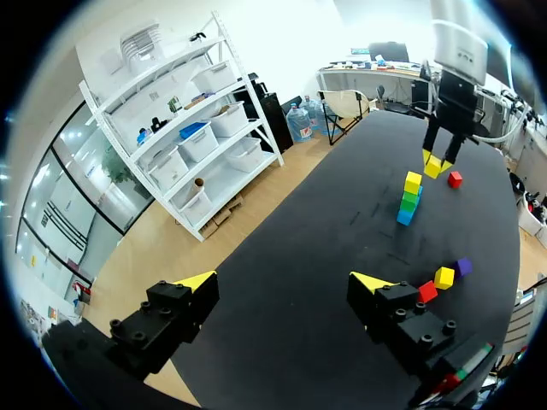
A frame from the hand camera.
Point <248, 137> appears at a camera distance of 1.68 meters.
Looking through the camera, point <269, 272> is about 0.35 meters away.
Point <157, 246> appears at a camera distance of 1.67 meters.
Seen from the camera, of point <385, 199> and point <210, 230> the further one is point <210, 230>.
